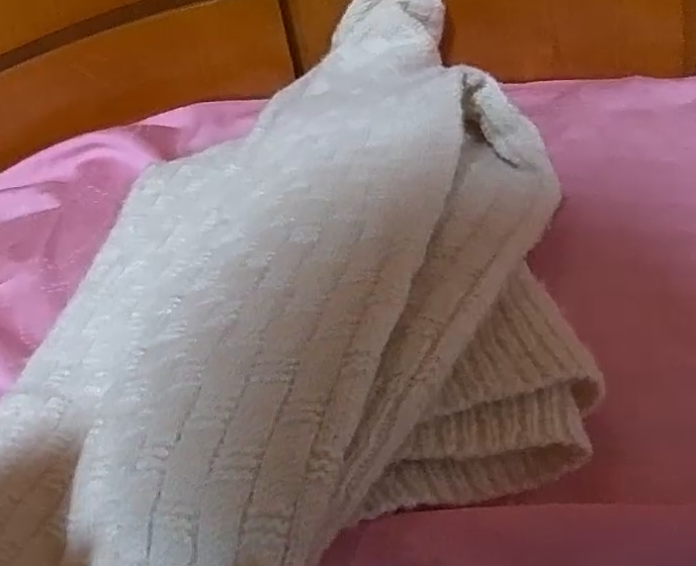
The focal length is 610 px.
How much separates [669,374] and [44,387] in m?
0.31

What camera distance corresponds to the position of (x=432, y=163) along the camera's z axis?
0.34 m

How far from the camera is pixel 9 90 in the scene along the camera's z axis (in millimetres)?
578

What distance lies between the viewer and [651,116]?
450 millimetres

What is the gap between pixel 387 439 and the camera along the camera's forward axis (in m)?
0.21

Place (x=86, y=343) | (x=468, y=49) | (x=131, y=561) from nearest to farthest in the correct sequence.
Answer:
(x=131, y=561)
(x=86, y=343)
(x=468, y=49)

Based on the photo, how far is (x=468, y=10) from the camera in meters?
0.53

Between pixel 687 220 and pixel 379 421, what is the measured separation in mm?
266

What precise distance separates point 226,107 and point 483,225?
360 mm

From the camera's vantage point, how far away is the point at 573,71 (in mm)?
557

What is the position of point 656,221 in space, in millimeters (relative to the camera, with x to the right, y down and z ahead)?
(194, -48, 353)

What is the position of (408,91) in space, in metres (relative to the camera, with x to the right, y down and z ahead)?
(0.041, -0.133, 0.406)

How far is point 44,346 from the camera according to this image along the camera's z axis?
308 millimetres

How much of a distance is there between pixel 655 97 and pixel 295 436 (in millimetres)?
446

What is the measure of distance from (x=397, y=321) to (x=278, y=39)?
40.5 cm

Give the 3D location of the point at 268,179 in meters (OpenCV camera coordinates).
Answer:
(-0.048, -0.065, 0.372)

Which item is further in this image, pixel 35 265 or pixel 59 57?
pixel 59 57

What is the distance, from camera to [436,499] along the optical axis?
0.22 meters

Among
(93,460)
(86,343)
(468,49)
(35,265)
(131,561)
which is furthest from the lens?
(468,49)

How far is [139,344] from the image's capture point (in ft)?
0.93

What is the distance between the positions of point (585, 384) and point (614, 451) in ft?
0.12

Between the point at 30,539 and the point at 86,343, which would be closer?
the point at 30,539

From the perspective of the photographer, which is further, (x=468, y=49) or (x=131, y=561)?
(x=468, y=49)
